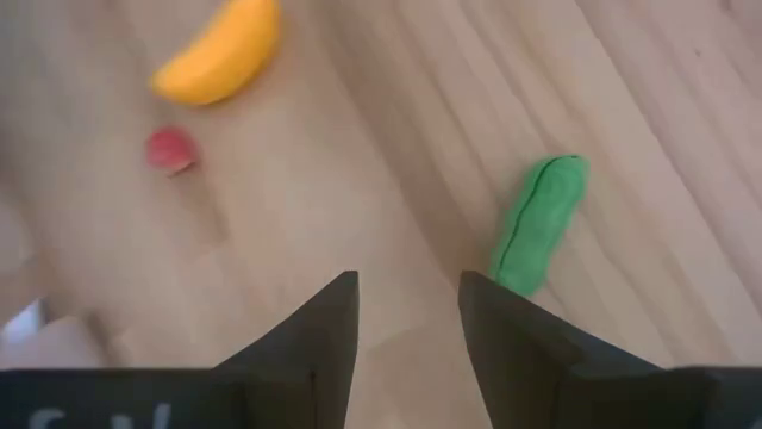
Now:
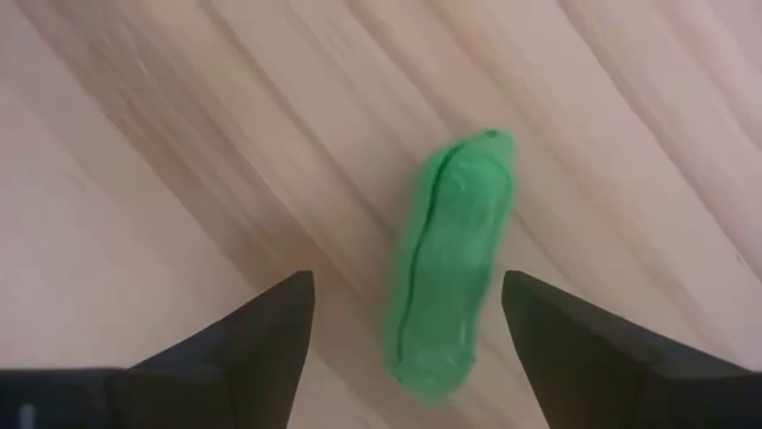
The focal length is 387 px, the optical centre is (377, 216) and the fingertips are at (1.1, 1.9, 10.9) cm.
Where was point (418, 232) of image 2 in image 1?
[523, 204]
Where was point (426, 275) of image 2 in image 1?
[524, 228]
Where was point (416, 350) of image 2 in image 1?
[512, 267]
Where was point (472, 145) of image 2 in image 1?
[563, 161]
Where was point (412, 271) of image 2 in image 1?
[516, 225]
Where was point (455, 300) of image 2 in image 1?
[539, 244]
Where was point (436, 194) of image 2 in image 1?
[537, 185]
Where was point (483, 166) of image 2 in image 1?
[568, 174]
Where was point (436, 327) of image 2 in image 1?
[526, 256]
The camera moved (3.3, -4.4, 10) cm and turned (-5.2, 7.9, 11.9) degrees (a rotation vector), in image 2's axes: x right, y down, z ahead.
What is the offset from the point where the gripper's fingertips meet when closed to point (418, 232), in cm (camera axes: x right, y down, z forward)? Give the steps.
In image 1: (523, 204)
Lens distortion: small
With the camera's turn undone = (523, 204) rotated by (5.2, -7.9, -11.9) degrees = (457, 146)
Shift in y = 146 - 232 = -86 px
Pixels from centre = 146 - 216 = -70 px
Depth = (focal length * move down - pixels from centre * move ahead) / shift = (387 * (-4.4) - (-70) * 10) / (-86) = (-1702.8 - (-700)) / (-86) = -1002.8 / (-86) = 11.7 cm
Right of the camera = (x - centre x) * depth / focal length = (418 - 377) * 11.7 / 387 = 1.2 cm
Down from the camera = (y - centre y) * depth / focal length = (232 - 216) * 11.7 / 387 = 0.5 cm
From the fingertips = (right, down, depth) - fingertips = (1.2, 0.5, 11.7) - (1.1, 1.9, 10.9) = (0.1, -1.4, 0.8) cm
If I closed now, would that point be between the fingertips? maybe
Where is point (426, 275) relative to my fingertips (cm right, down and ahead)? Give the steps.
In image 1: (524, 228)
Lens distortion: small
With the camera's turn undone = (524, 228) rotated by (5.2, -7.9, -11.9) degrees = (462, 169)
Shift in y = 169 - 275 = -106 px
Pixels from centre = 169 - 216 = -47 px
Depth = (focal length * move down - pixels from centre * move ahead) / shift = (387 * (-4.4) - (-47) * 10) / (-106) = (-1702.8 - (-470)) / (-106) = -1232.8 / (-106) = 11.6 cm
Right of the camera = (x - centre x) * depth / focal length = (426 - 377) * 11.6 / 387 = 1.5 cm
Down from the camera = (y - centre y) * depth / focal length = (275 - 216) * 11.6 / 387 = 1.8 cm
From the fingertips = (right, down, depth) - fingertips = (1.5, 1.8, 11.6) - (1.1, 1.9, 10.9) = (0.4, -0.1, 0.7) cm
If I closed now, would that point be between the fingertips? maybe
